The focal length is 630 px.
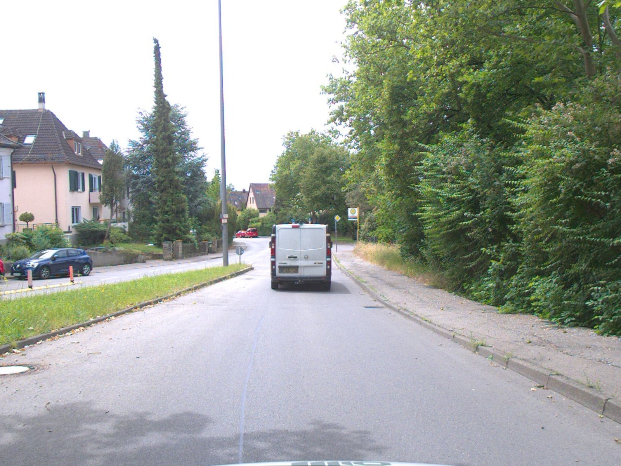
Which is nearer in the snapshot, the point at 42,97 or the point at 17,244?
the point at 17,244

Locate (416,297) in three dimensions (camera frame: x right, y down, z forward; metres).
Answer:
(2.64, 1.54, 15.64)

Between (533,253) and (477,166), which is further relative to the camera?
(477,166)

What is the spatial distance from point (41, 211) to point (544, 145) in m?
47.3

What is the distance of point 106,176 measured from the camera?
51.1 m

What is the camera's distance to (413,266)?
71.9 feet

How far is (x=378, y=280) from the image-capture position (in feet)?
70.3

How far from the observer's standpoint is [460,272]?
17281 mm

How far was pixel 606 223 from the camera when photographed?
8.96 metres

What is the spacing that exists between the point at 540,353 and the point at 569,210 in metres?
3.12

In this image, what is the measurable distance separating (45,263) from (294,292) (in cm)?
1825

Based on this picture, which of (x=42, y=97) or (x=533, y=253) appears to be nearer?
(x=533, y=253)

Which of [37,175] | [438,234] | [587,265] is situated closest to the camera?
[587,265]

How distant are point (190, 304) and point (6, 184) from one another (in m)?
29.9

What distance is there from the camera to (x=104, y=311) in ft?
38.4

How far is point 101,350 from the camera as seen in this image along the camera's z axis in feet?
26.9

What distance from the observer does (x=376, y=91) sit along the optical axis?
24.6 m

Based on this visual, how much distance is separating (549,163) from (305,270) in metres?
9.76

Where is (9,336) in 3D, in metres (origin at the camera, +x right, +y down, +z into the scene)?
(-4.00, 1.31, 8.30)

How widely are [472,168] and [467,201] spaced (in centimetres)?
101

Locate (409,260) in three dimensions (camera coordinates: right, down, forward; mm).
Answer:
(3994, 1048, 25336)

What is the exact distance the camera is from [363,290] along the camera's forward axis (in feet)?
63.9

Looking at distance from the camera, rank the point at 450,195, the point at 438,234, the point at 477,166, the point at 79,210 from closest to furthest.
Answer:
the point at 477,166
the point at 450,195
the point at 438,234
the point at 79,210
